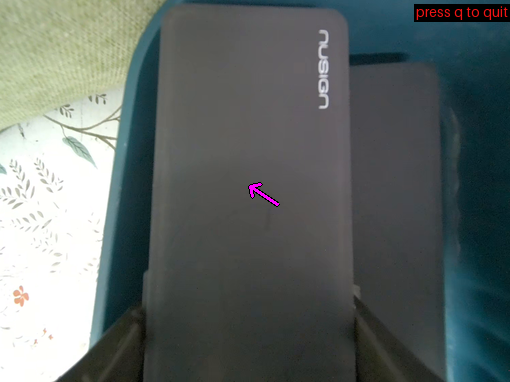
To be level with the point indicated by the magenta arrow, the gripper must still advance 0.7 cm.
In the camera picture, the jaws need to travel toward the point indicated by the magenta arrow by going up.
